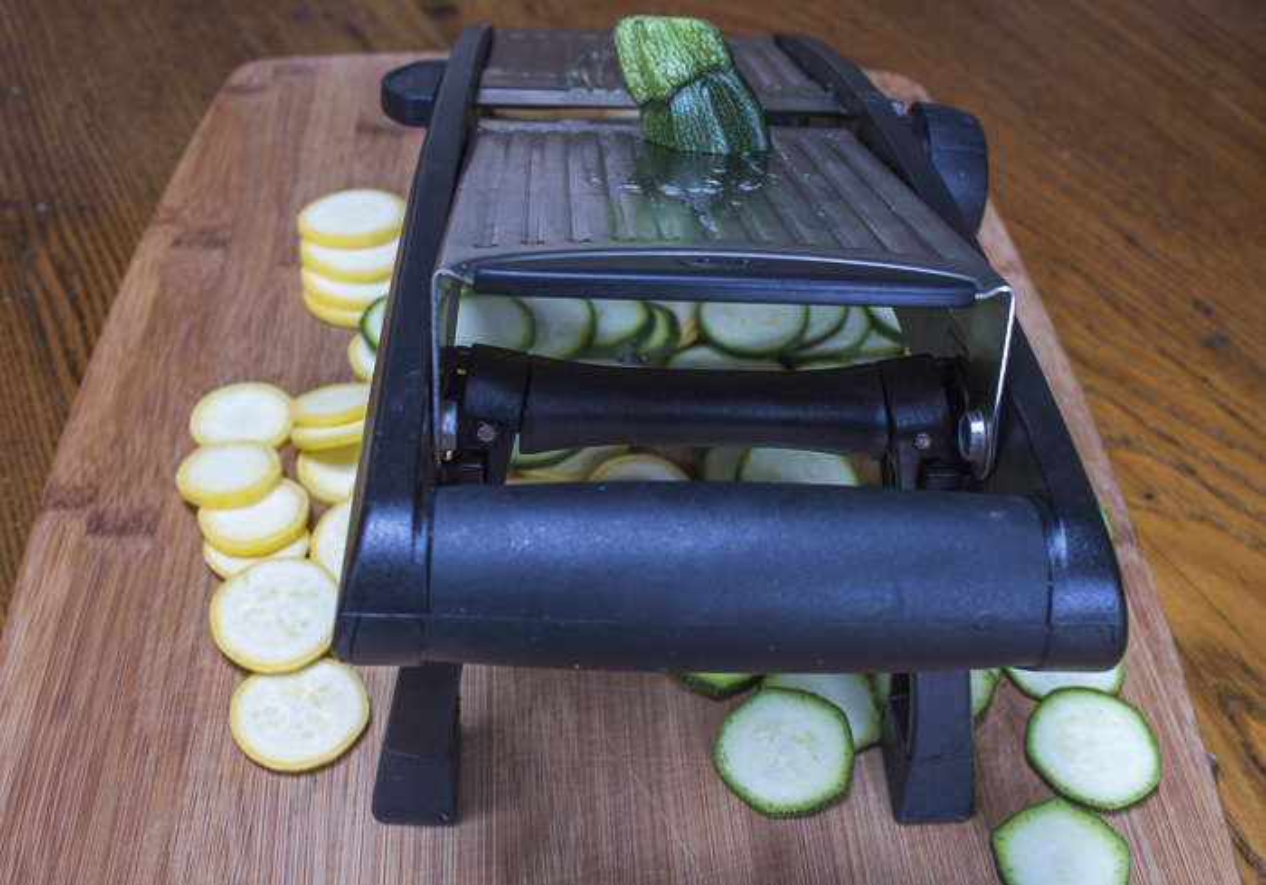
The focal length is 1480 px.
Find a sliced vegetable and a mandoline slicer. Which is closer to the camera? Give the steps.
Sliced vegetable: pixel (689, 87), depth ≈ 43.8 cm
Mandoline slicer: pixel (708, 547), depth ≈ 33.9 cm
Comparison: 33.9 < 43.8
Closer to the camera: mandoline slicer
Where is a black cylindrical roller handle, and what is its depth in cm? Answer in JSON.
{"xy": [740, 581], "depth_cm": 33.7}
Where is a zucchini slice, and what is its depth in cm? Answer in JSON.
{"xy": [785, 753], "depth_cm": 43.5}
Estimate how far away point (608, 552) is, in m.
0.338
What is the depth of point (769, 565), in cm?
33.8
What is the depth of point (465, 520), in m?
0.341
